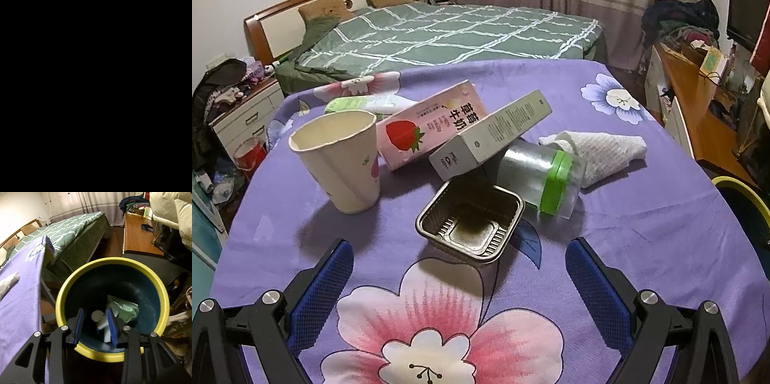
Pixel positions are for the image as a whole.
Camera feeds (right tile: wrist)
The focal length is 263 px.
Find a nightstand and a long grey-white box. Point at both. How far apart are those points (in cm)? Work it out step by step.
Nightstand: at (245, 112), depth ~ 129.8 cm
Long grey-white box: at (493, 129), depth ~ 21.6 cm
Difference in the image plane ~ 147.0 cm
Depth difference = 129.8 - 21.6 = 108.2 cm
Total distance = sqrt(difference in the image plane**2 + depth difference**2) = sqrt(147.0**2 + 108.2**2) = 182.5 cm
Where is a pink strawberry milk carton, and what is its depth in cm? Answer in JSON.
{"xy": [425, 129], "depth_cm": 25.9}
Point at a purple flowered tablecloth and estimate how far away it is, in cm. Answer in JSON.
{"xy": [651, 230], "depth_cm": 19.4}
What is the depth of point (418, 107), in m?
0.259
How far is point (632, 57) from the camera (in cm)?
214.7
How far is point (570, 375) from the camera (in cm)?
12.1
